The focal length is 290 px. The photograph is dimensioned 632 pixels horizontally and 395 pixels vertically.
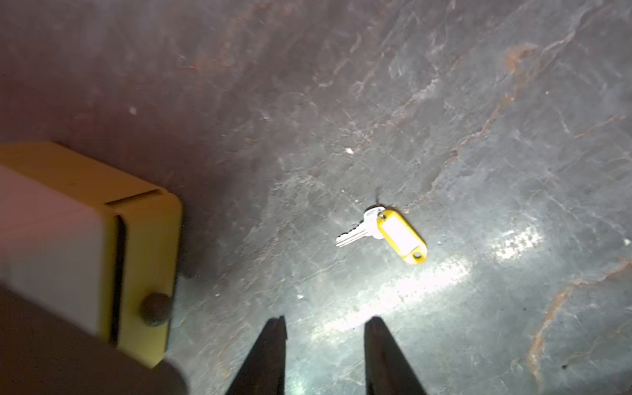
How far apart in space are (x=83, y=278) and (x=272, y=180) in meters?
0.165

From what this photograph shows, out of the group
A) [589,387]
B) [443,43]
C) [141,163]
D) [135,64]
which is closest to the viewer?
[443,43]

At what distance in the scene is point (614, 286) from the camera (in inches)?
7.88

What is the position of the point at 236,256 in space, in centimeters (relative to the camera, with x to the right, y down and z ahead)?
(-8.0, 5.3, 29.8)

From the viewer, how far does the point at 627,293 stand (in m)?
0.199

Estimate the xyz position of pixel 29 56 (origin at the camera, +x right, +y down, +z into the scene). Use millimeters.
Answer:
(-335, -155, 329)

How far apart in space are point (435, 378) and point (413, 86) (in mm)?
229

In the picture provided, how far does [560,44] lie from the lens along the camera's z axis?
0.177 meters

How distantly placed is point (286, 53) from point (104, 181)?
0.214 m

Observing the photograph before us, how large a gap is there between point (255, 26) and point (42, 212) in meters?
0.212

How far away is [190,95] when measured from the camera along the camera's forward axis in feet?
0.896

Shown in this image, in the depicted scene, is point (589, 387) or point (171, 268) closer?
point (589, 387)

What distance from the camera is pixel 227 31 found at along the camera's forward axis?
0.808ft

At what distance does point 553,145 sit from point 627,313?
4.74 inches

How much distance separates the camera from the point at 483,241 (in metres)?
0.220

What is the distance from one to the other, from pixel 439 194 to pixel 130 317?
29.5 centimetres

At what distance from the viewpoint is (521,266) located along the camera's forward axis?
0.216 metres

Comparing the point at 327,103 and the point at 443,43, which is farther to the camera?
the point at 327,103

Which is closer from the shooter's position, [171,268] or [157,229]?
[157,229]

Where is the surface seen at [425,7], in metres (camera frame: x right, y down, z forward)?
(0.079, -0.128, 0.195)

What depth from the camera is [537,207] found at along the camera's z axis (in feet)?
0.667

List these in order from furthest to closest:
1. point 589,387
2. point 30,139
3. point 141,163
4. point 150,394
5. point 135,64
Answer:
point 30,139, point 141,163, point 135,64, point 589,387, point 150,394

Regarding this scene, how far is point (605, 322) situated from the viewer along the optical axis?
0.207m
